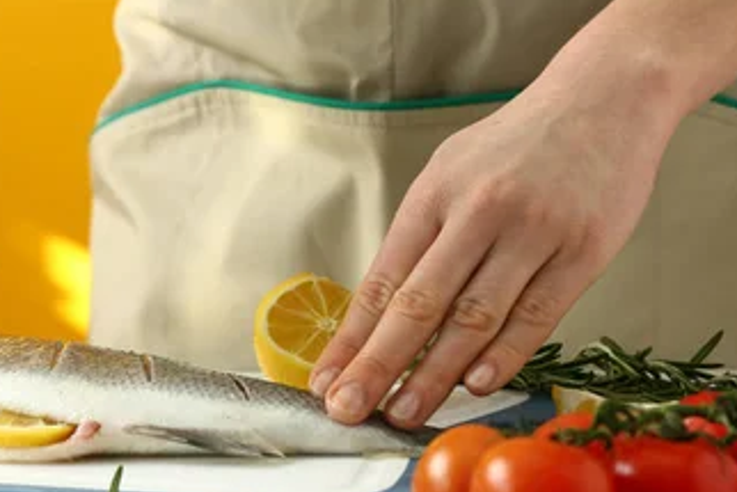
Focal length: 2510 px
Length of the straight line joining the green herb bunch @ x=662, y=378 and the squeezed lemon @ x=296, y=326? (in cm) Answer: 17.3 cm
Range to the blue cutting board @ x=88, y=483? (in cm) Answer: 99.7 cm
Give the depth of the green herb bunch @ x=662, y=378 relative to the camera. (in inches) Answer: 46.0 in
